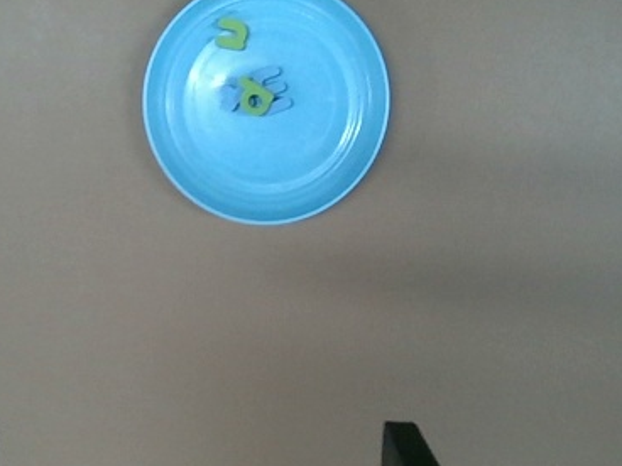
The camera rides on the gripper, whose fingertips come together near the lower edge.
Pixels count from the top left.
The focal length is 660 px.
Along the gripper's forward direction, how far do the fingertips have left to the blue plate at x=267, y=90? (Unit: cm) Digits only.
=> 38.2
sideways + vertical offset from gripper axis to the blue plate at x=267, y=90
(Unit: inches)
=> right by 1.6; up by 5.0
